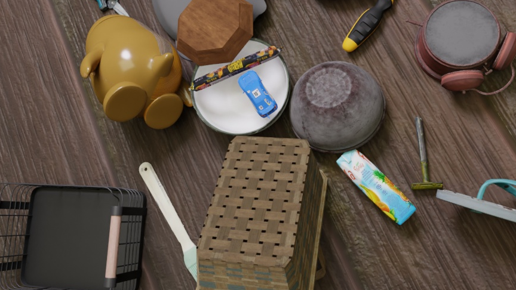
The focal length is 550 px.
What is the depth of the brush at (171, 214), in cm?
85.9
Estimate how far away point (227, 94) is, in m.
0.810
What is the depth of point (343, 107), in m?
0.761
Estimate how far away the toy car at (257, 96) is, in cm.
76.9
